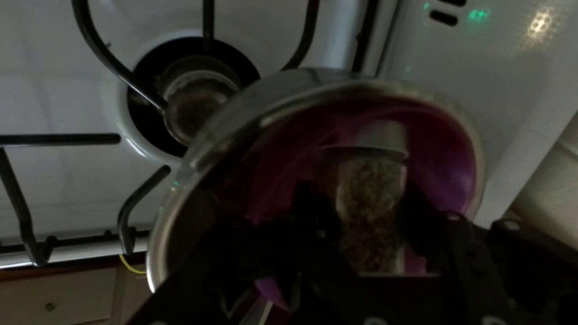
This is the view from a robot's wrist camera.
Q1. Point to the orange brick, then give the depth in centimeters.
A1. This photo doesn't show any orange brick.

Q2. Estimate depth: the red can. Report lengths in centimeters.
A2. I don't see a red can.

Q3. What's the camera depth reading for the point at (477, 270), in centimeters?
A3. Roughly 8.9 cm

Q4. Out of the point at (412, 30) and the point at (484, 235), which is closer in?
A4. The point at (484, 235)

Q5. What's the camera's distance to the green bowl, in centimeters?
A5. I can't find the green bowl in this picture.

